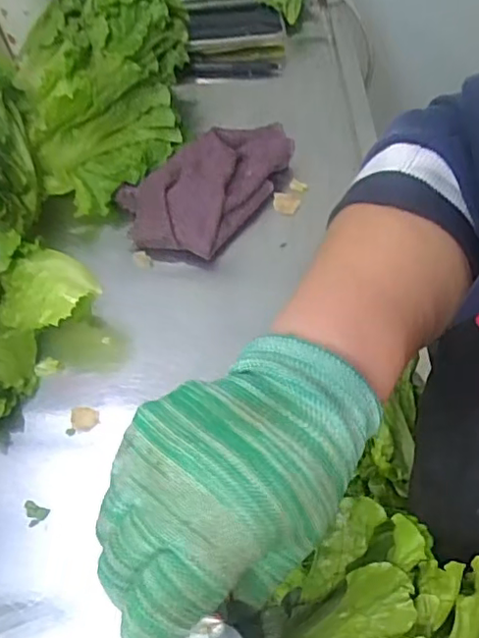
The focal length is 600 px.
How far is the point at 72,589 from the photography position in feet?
1.44

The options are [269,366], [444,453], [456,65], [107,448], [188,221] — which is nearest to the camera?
[269,366]

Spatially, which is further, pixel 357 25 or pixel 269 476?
pixel 357 25

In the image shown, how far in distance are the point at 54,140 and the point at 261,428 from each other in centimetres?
49.1

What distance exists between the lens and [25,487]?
48.2 cm

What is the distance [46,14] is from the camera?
0.68 metres

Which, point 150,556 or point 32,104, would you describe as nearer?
point 150,556

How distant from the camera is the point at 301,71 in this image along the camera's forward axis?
737mm

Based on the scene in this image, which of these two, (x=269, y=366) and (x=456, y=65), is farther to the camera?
(x=456, y=65)

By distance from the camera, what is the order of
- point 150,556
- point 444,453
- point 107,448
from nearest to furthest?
point 150,556 → point 444,453 → point 107,448

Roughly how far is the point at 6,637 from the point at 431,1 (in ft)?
2.39

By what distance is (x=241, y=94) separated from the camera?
76.0 cm

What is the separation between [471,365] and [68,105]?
18.29 inches

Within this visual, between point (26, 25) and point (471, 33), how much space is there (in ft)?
1.48

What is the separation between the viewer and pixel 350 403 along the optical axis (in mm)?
222

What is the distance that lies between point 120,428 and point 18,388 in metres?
0.10

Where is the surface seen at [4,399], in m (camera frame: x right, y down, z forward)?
(-0.192, 0.069, 0.501)

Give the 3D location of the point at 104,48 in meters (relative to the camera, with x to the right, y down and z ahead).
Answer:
(-0.123, -0.243, 0.629)

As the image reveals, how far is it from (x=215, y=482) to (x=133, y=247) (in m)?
0.45

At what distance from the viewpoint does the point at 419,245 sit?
271 mm

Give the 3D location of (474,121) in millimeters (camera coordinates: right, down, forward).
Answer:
(108, -88, 290)

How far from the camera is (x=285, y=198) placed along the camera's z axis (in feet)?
2.04

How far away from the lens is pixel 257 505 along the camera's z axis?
18.2cm
